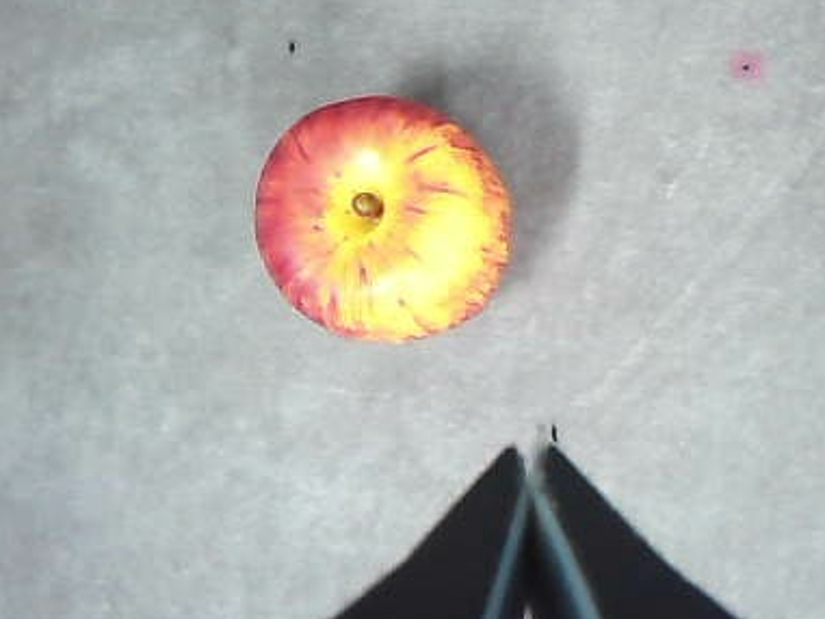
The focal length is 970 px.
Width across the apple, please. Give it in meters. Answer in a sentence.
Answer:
My estimate is 0.075 m.
